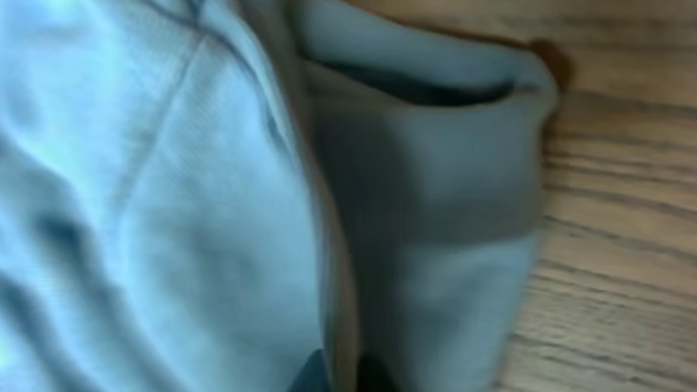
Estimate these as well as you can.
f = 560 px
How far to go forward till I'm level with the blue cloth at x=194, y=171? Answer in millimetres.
Approximately 57 millimeters.
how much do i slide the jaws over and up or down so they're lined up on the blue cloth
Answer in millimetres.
38 millimeters to the left and 13 millimeters up.
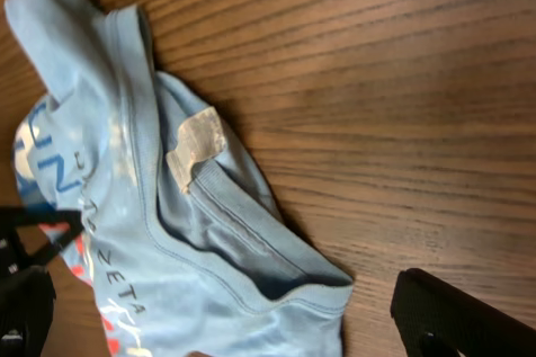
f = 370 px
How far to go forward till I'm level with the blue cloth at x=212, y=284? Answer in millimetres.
Approximately 108 millimeters.
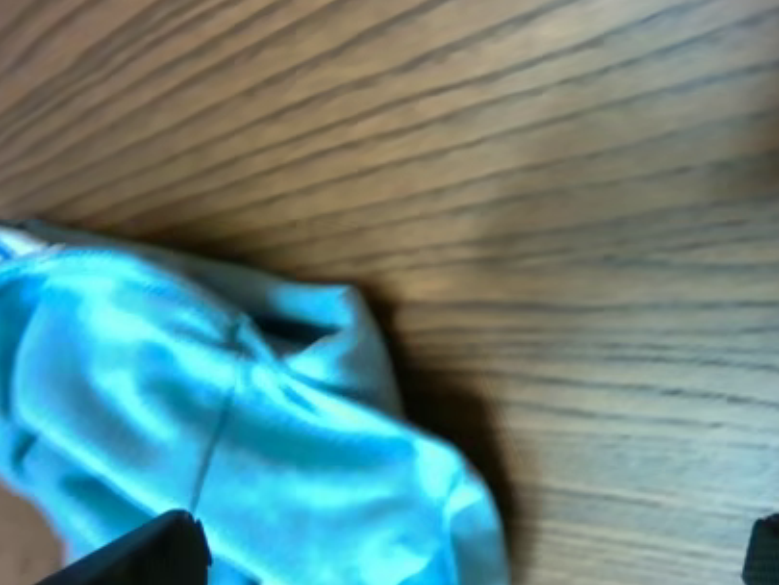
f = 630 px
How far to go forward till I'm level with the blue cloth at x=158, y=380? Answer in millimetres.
Approximately 75 millimeters.
